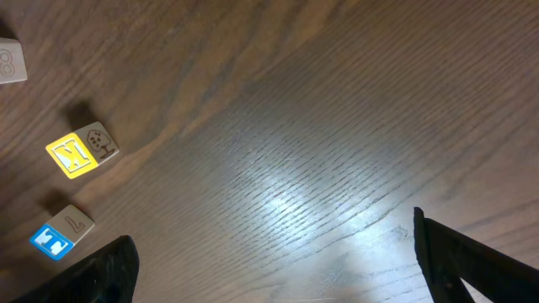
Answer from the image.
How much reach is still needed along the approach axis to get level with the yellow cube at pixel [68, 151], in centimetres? 11.2 centimeters.
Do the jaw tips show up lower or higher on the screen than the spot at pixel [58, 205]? Lower.
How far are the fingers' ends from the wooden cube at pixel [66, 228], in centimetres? 23.2 centimeters.
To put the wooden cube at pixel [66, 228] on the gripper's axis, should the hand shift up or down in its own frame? Down.
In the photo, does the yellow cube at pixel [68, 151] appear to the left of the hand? Yep.
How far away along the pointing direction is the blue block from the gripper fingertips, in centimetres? 10.9 centimeters.
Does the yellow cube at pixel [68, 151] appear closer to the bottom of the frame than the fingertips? Nope.
